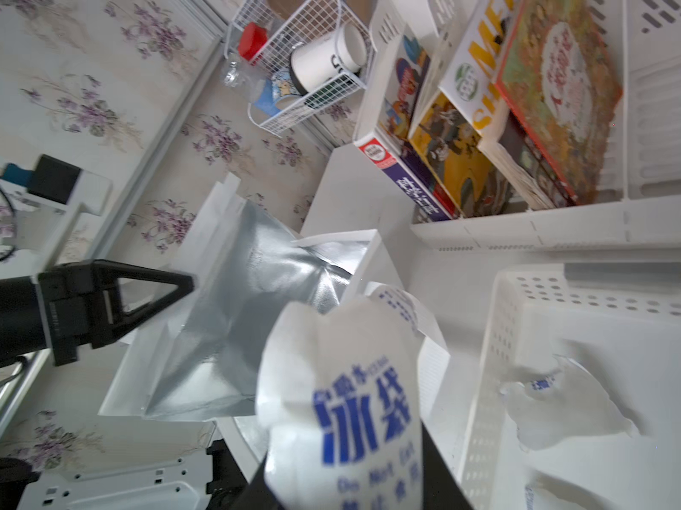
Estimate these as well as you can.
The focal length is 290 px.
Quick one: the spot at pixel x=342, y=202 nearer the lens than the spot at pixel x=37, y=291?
No
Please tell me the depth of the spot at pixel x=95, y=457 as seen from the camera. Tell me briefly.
Around 23.7 inches.
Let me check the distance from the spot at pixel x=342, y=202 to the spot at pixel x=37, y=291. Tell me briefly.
Just about 23.5 inches.
